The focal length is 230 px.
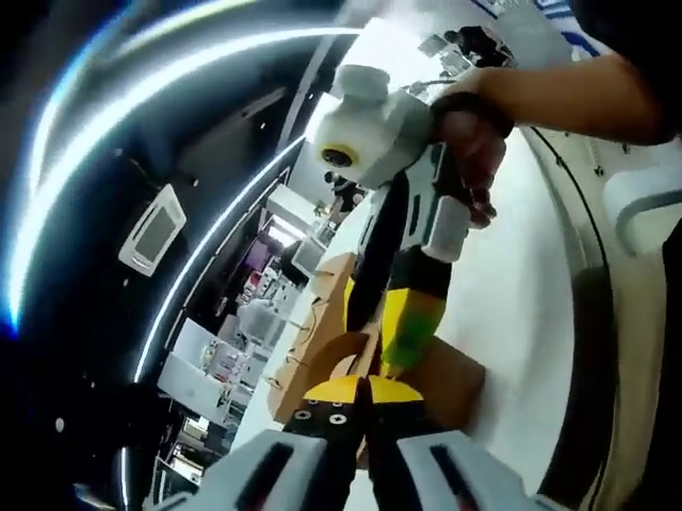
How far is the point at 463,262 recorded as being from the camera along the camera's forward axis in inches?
10.83

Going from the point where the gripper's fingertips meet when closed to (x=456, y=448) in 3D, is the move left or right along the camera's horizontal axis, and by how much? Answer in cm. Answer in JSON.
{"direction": "right", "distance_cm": 3.1}

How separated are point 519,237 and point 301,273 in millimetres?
2334

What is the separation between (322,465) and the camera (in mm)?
44

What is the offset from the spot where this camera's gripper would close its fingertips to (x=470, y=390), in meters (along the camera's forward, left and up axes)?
(0.027, -0.095, -0.044)

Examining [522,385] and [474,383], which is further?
[474,383]

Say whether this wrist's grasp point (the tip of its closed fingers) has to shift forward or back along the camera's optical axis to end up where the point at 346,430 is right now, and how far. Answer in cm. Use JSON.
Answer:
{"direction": "back", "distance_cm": 6.1}

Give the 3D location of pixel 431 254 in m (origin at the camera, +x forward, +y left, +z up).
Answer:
(0.104, -0.035, 0.009)

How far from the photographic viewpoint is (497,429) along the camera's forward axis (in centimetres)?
11.8

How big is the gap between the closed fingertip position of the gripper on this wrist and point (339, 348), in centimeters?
3.6

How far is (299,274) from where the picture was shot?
2409 millimetres

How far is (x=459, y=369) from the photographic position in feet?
0.49

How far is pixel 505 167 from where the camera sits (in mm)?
275

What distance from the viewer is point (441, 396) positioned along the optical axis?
13.3 cm

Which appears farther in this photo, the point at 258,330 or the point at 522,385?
the point at 258,330

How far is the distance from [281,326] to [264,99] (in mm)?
3313

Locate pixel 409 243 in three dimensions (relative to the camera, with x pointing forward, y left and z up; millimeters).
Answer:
(111, -26, 16)

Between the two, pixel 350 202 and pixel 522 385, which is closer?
pixel 522 385

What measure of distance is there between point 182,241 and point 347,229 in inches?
116.27

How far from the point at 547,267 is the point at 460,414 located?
152mm

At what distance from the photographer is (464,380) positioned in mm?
149

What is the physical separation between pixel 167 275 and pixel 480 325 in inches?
150.78

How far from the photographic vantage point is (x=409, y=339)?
10.9cm

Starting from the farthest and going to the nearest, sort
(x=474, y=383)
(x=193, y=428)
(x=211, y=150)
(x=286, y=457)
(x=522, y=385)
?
(x=193, y=428)
(x=211, y=150)
(x=474, y=383)
(x=522, y=385)
(x=286, y=457)

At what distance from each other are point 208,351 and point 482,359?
4082 millimetres

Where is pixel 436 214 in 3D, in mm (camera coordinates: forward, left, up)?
(102, -38, 29)

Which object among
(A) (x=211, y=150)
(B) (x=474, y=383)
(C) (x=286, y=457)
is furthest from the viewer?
(A) (x=211, y=150)
